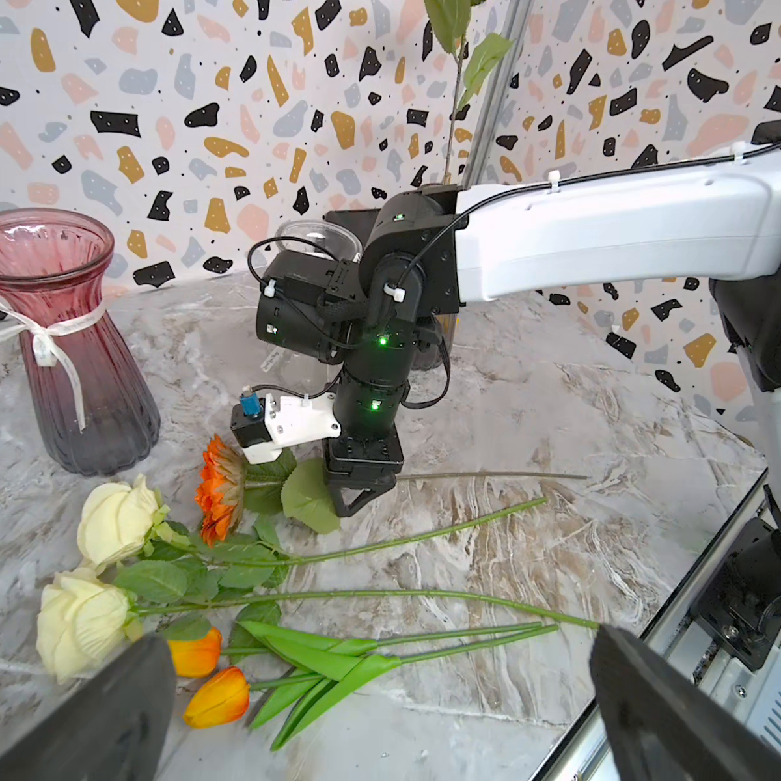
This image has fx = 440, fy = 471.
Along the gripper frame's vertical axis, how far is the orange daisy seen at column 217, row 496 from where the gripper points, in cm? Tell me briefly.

You'd move 13.4 cm down.

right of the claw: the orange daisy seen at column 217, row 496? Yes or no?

no

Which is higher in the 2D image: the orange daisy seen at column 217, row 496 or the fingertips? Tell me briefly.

In the 2D image, the orange daisy seen at column 217, row 496 appears higher than the fingertips.

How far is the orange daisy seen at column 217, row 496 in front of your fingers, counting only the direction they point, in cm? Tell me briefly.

22.6 cm or so.

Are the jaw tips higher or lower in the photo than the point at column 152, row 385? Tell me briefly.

The jaw tips are lower in the photo.

